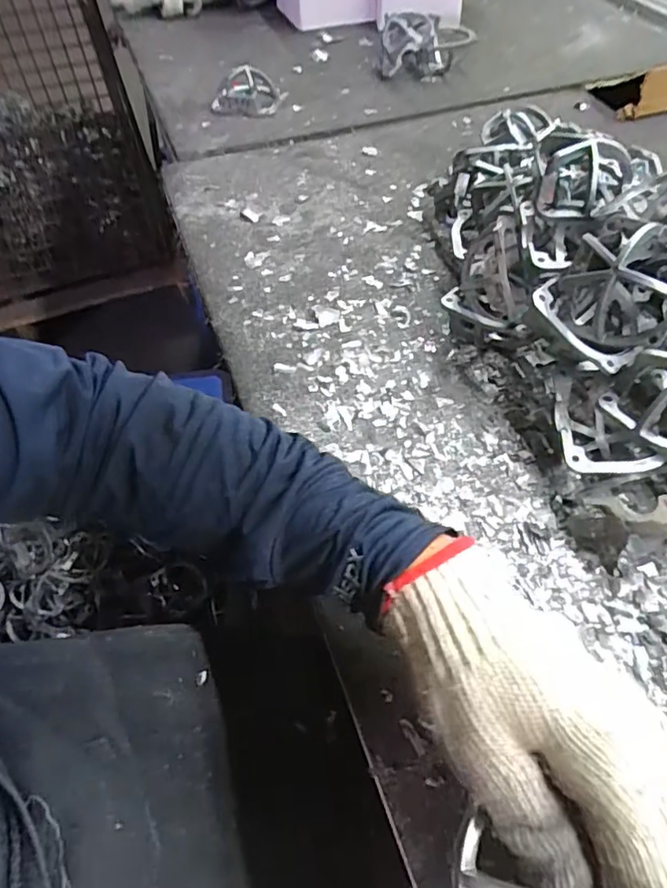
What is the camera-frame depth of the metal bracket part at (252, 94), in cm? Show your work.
Edges: (214, 96), (285, 95)
True span across the line of sight ~ 9.3 cm
Span in the image = sqrt((285 - 214)**2 + (96 - 95)**2) = 71 px
Focal length ~ 580 px
Depth = focal length * true span / span in the image = 580 * 9.3 / 71 = 76.0 cm
